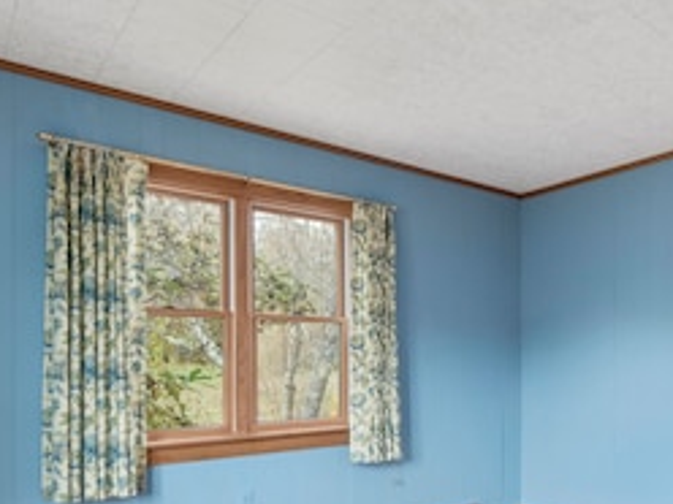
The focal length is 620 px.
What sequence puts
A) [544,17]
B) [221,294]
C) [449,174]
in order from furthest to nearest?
1. [449,174]
2. [221,294]
3. [544,17]

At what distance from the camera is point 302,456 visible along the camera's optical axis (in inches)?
148

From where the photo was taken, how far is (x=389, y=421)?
3.92 meters

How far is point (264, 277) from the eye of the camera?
3930mm

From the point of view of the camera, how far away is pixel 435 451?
418cm

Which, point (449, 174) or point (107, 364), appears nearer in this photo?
point (107, 364)

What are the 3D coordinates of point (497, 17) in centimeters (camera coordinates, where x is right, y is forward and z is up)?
(64, 246, 87)

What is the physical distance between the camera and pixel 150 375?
353cm

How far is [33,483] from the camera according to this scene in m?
3.13

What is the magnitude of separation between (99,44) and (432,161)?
1951 mm

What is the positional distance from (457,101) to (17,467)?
2650 mm

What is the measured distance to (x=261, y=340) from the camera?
12.7 ft

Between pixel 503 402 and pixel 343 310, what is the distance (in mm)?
1473

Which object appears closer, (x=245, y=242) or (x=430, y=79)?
(x=430, y=79)

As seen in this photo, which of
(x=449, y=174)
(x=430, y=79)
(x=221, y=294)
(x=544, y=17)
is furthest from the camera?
(x=449, y=174)

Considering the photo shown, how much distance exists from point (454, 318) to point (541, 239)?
0.95m

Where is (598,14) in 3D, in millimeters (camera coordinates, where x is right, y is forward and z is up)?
(999, 2331, 880)

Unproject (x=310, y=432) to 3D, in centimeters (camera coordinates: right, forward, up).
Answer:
(-12, 378, -110)

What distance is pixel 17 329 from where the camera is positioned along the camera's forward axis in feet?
10.6

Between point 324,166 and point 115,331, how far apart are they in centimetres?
155

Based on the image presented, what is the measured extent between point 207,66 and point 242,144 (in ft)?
2.35

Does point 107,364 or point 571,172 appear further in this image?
point 571,172

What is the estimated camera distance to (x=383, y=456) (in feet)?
12.7
